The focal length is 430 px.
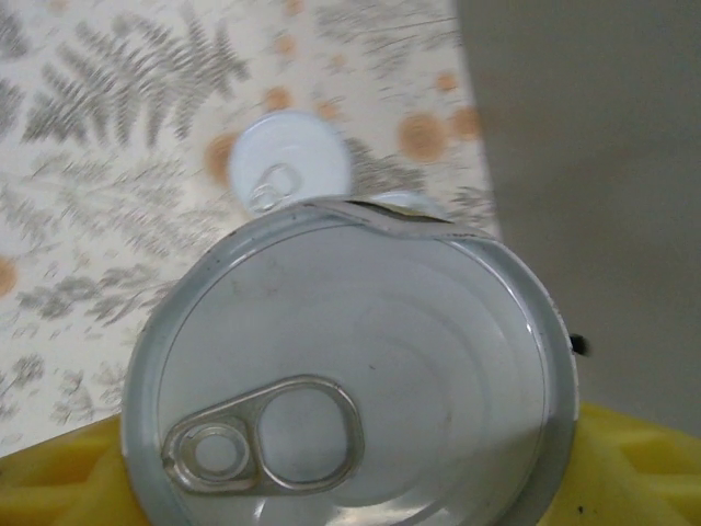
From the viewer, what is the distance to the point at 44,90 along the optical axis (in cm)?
29.0

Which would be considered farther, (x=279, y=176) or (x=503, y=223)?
(x=503, y=223)

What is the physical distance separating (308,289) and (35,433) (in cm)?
30.9

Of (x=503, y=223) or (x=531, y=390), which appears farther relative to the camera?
(x=503, y=223)

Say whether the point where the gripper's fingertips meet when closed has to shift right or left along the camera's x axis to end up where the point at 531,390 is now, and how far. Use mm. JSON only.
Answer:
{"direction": "right", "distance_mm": 28}

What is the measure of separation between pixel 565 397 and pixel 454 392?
0.76 inches

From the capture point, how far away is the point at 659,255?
0.209 m

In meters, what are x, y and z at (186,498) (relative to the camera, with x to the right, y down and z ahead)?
(-0.028, 0.039, 0.070)

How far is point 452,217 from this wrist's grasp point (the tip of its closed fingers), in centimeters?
27.1

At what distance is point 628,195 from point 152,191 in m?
0.296

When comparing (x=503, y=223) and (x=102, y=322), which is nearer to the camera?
(x=102, y=322)

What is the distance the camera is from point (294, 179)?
10.22 inches

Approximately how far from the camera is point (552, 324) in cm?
7.1

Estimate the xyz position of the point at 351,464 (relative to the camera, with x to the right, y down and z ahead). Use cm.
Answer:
(-0.1, 3.3, 7.1)

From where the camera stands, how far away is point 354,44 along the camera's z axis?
1.103 ft

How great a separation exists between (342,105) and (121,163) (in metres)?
0.166

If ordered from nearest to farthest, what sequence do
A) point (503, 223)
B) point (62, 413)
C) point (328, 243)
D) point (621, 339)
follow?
point (328, 243)
point (621, 339)
point (62, 413)
point (503, 223)

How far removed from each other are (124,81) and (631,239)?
0.340 metres

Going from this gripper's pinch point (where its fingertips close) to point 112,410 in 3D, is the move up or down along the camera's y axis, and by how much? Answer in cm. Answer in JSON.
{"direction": "down", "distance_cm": 6.5}

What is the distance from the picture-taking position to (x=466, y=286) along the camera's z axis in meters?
0.070

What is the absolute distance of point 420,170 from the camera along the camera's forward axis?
34.0cm

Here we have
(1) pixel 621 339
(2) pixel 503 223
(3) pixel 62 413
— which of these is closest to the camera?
(1) pixel 621 339

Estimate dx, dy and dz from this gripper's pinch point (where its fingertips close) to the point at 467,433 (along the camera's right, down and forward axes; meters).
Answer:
(0.017, -0.006, -0.022)

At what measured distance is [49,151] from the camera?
11.36 inches

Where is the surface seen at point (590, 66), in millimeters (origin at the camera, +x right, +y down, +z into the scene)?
(128, -106, 228)

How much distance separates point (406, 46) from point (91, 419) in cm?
36.1

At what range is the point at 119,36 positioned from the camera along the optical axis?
0.302 m
